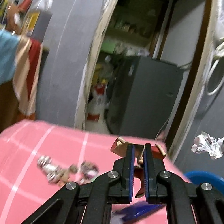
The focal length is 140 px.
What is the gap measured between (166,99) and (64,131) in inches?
41.18

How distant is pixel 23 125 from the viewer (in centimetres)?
32.5

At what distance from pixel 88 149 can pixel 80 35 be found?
20.82 inches

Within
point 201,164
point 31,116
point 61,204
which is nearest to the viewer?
point 61,204

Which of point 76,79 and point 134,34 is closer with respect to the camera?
point 76,79

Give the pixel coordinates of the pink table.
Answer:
(15, 158)

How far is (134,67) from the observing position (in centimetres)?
106.9

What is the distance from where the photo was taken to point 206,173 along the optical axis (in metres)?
0.404

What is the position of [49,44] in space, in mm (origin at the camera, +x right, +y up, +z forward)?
(-326, 324, 560)

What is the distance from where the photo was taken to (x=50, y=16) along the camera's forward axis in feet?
1.356

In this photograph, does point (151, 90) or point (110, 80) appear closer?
point (151, 90)

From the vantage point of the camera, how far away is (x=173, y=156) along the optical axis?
949 mm

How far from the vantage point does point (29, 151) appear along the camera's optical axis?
0.815 feet

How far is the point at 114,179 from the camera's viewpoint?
0.236 feet

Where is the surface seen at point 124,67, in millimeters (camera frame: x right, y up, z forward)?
(116, 449, 1306)

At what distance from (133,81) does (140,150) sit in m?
0.989

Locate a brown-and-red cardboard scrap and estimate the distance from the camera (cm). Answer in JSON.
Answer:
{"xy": [120, 148], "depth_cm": 13.2}

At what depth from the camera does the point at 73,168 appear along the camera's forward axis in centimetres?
25.5

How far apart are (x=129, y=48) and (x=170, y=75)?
98.1cm
